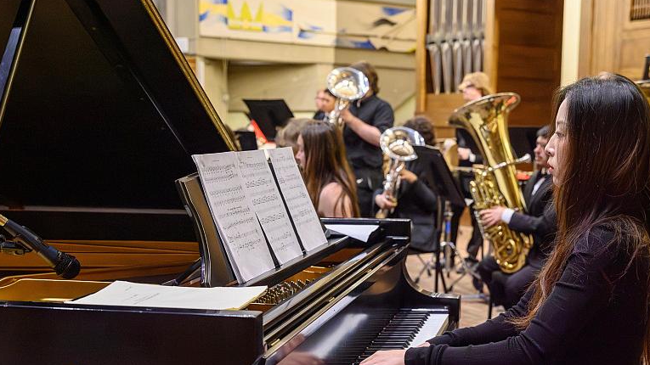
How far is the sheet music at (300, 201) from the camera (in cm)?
263.1
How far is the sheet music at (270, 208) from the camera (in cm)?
241.0
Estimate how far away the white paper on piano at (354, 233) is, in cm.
319.7
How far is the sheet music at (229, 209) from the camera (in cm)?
221.5
